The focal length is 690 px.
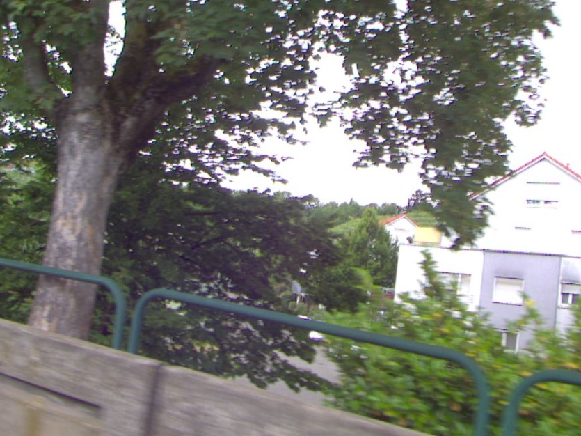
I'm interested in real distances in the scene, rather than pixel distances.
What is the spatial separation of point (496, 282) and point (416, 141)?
33.1m

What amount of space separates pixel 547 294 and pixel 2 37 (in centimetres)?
3523

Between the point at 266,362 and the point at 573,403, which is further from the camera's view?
the point at 266,362

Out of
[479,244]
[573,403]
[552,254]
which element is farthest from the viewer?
[552,254]

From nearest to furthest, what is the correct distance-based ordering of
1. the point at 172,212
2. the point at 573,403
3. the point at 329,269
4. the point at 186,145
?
the point at 573,403 < the point at 172,212 < the point at 186,145 < the point at 329,269

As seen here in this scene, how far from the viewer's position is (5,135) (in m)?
11.6

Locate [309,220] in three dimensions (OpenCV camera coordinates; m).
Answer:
(0.28, 0.04, 10.39)

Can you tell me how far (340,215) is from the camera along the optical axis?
481 inches

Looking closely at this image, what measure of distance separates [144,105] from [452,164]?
295cm

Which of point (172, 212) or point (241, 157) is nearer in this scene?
point (172, 212)

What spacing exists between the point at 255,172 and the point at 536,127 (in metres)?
3.96

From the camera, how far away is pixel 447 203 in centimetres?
594

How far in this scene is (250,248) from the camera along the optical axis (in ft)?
32.0

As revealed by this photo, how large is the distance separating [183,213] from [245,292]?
179 centimetres

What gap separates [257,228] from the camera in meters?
9.88

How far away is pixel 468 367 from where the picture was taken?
13.9 feet

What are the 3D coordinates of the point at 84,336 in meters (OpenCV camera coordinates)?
(-1.99, 1.10, 6.51)

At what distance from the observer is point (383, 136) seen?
330 inches

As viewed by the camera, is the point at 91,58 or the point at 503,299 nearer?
the point at 91,58

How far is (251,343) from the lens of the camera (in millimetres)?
10145

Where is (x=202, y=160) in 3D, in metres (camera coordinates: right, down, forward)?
(-1.33, -0.82, 10.29)

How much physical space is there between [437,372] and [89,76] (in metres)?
4.14

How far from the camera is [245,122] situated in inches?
437
